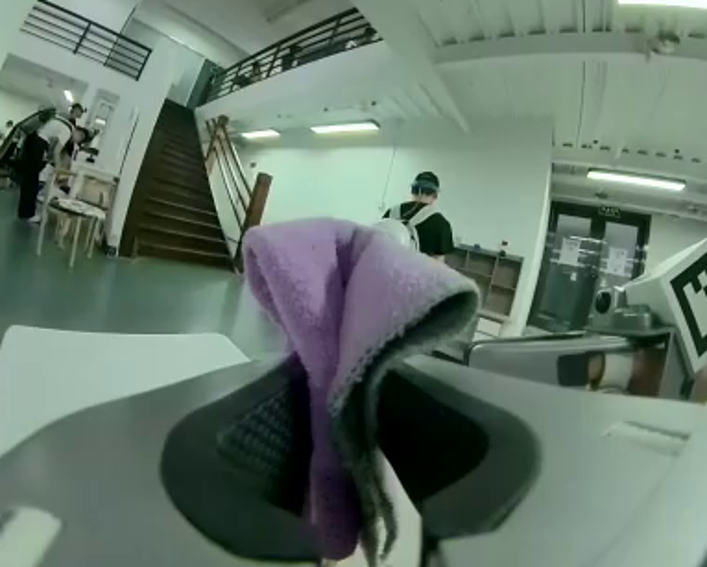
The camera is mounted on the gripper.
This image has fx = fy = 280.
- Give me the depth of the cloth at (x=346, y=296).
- About 10.3cm.
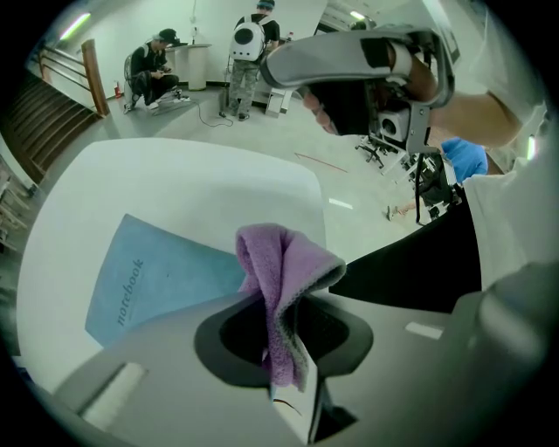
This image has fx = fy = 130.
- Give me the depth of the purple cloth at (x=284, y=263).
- About 9.9cm.
